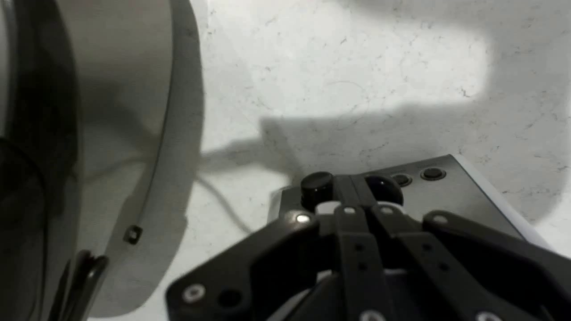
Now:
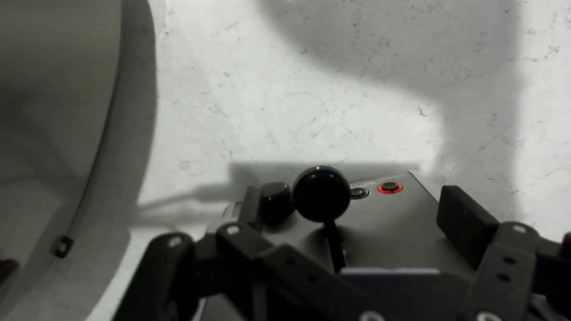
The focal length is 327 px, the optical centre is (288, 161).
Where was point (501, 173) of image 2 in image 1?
[549, 149]
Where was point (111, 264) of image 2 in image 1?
[172, 245]
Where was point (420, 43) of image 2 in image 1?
[465, 23]
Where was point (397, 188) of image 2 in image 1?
[440, 175]
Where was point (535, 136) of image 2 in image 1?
out of view
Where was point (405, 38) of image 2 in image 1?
[449, 19]
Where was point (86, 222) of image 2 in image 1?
[148, 209]
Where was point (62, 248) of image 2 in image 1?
[134, 236]
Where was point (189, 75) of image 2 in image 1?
[232, 71]
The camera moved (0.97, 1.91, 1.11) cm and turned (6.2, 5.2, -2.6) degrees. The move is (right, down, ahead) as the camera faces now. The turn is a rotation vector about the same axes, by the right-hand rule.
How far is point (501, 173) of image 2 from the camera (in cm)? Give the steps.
In image 1: (549, 149)
Lens distortion: small
Corrected for the turn = (549, 149) rotated by (-6.2, -5.2, 2.6) degrees = (504, 195)
Parallax in y = 195 - 173 = 22 px
Pixels from centre = 195 - 161 = 34 px
Depth = (focal length * move down - pixels from centre * move ahead) / parallax = (327 * 1.91 - 34 * 1.11) / 22 = (624.57 - 37.74) / 22 = 586.83 / 22 = 26.7 cm
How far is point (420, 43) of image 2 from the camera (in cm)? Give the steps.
In image 1: (465, 23)
Lens distortion: small
Corrected for the turn = (465, 23) rotated by (-6.2, -5.2, 2.6) degrees = (428, 75)
Parallax in y = 75 - 43 = 32 px
Pixels from centre = 75 - 161 = -86 px
Depth = (focal length * move down - pixels from centre * move ahead) / parallax = (327 * 1.91 - (-86) * 1.11) / 32 = (624.57 - (-95.46)) / 32 = 720.03 / 32 = 22.5 cm
